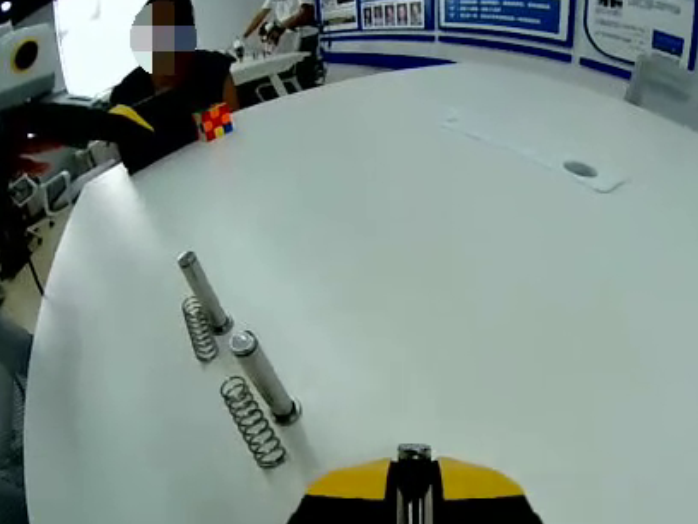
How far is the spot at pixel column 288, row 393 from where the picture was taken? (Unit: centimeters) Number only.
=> 18.0
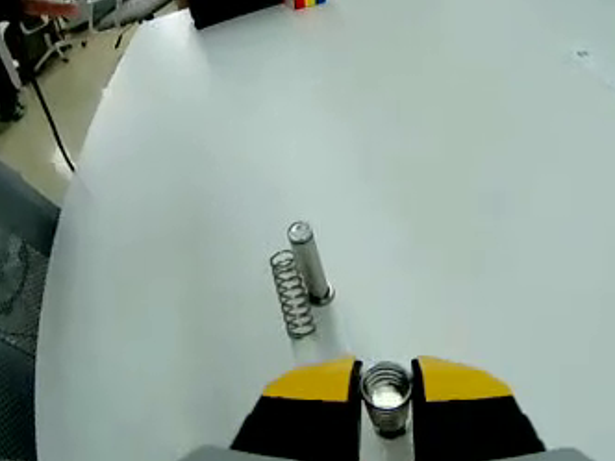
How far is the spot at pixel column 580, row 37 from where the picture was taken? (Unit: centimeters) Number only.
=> 38.2
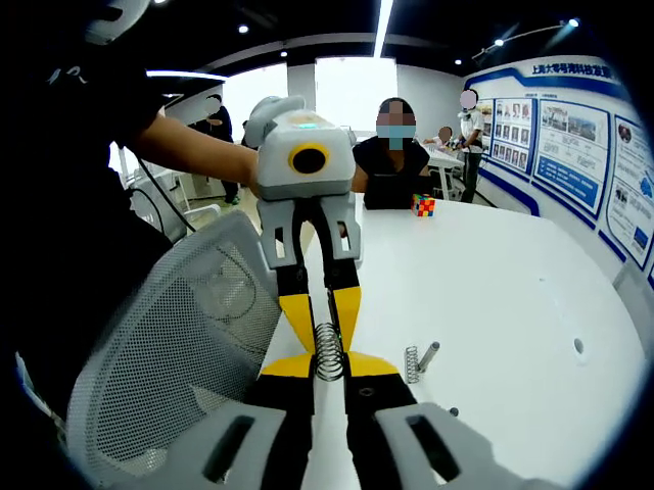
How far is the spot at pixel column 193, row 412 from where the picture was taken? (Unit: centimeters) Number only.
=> 17.0
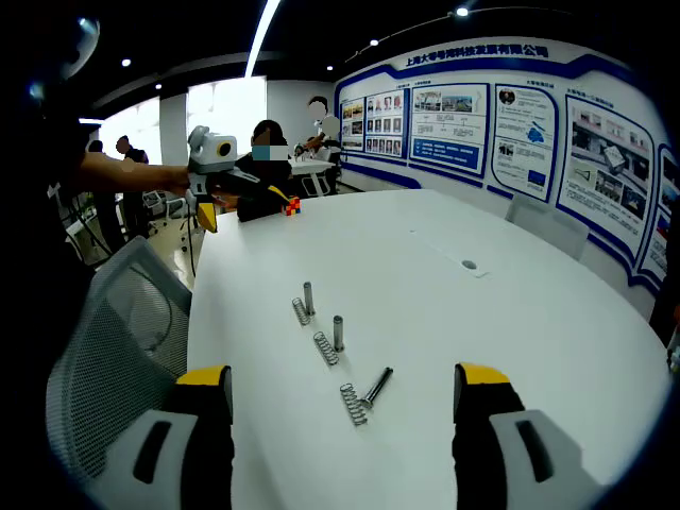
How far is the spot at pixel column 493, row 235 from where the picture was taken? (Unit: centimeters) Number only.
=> 65.9
